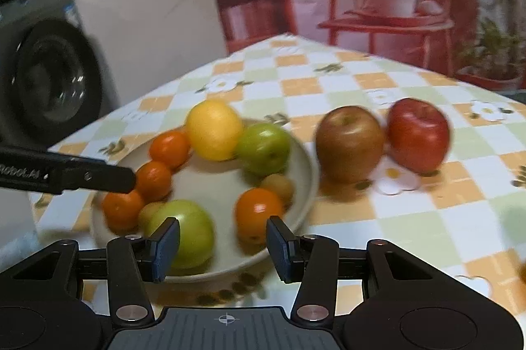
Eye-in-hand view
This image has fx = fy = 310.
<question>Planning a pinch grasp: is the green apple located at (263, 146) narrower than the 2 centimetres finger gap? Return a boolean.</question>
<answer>false</answer>
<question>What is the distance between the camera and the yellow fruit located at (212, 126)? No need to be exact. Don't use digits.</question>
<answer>twenty-eight centimetres</answer>
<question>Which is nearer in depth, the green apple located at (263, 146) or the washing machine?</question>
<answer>the green apple</answer>
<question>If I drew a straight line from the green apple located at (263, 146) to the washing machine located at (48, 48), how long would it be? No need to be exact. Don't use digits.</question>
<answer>one hundred ten centimetres</answer>
